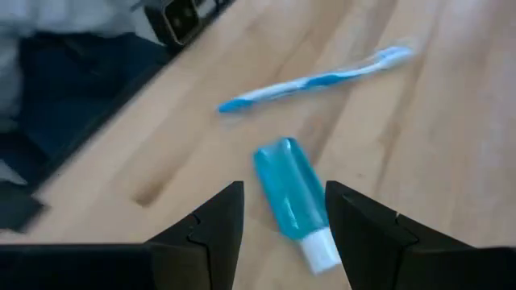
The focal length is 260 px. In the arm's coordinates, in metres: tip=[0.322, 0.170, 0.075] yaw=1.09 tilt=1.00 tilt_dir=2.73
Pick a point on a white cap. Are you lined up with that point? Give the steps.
White cap: pixel (321, 250)
Spot straight below the gripper: (287, 242)
Error right in the image ≈ 0.020 m
Error up in the image ≈ -0.008 m
Image right, in the arm's axes = (cos(yaw), sin(yaw)) = (cos(1.09), sin(1.09)) = (0.462, 0.887)
Image up, in the arm's axes = (-sin(yaw), cos(yaw)) = (-0.887, 0.462)
Move = error right * image right + error up * image up = 0.020 * (0.462, 0.887) + (-0.008) * (-0.887, 0.462) = (0.016, 0.014) m
Target = tip + move = (0.322, 0.170) + (0.016, 0.014) = (0.338, 0.184) m
Length of the move = sqrt(0.016^2 + 0.014^2) = 0.021 m
Lined up (within 0.02 m)? 0.021 >= 0.02, so no
